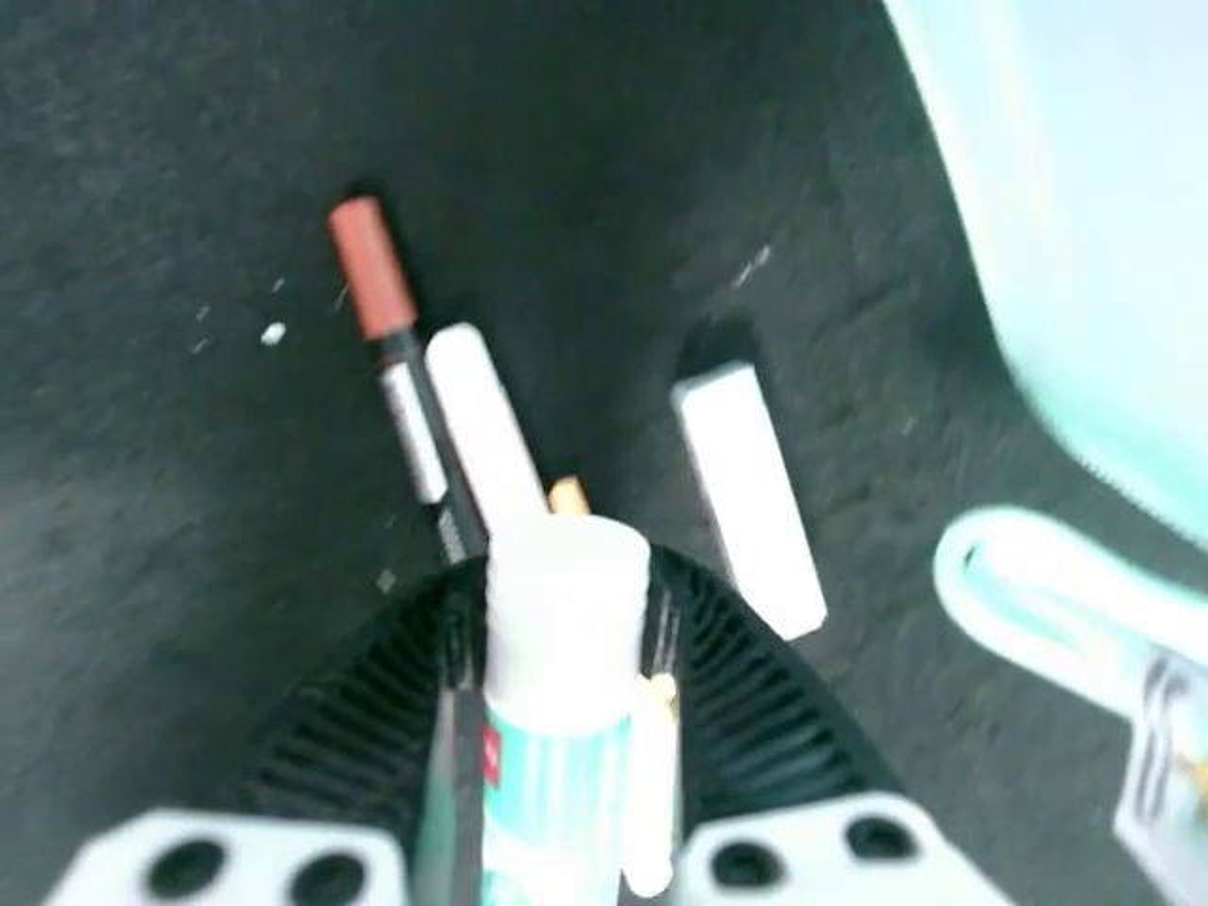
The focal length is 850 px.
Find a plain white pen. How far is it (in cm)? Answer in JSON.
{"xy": [484, 427], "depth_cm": 19.0}
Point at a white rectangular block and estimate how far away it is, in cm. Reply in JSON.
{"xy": [750, 493], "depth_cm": 20.1}
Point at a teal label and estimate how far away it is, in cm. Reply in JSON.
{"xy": [548, 757], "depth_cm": 12.0}
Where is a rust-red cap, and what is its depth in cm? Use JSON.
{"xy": [374, 270], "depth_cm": 18.3}
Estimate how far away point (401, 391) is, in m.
0.187
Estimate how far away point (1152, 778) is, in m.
0.238
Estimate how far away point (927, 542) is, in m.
0.216
